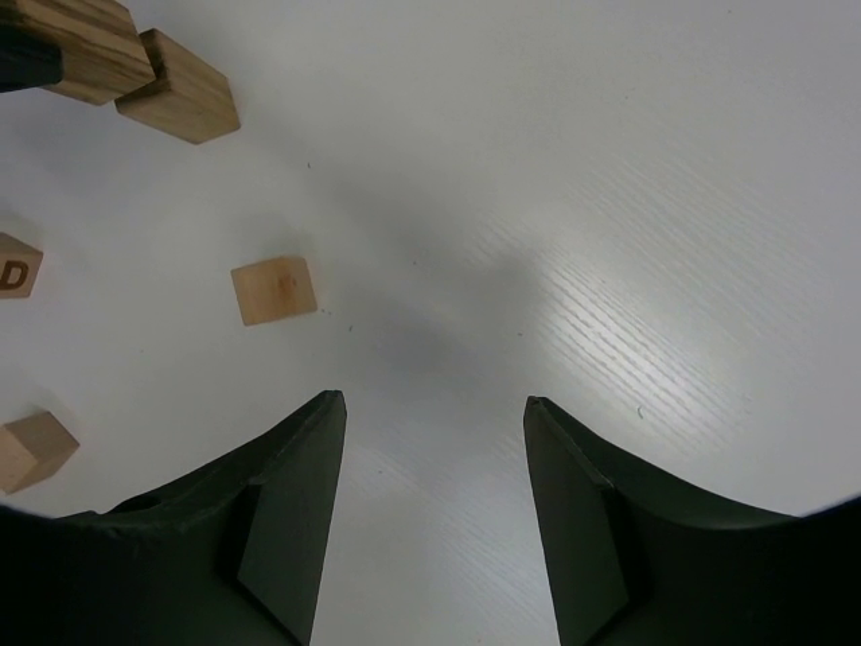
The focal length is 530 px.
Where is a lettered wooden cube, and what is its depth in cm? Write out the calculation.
Pixel: (19, 259)
Endpoints: (21, 242), (21, 298)
Size in pixels = 298 - 242 = 56 px
Actual size ≈ 3.2 cm
Depth = focal length * actual size / size in pixels = 530 * 3.2 / 56 = 30.3 cm
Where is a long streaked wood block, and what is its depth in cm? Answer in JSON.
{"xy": [105, 61], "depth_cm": 19.4}
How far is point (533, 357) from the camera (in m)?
0.28
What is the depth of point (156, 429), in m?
0.31
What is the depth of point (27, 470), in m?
0.29
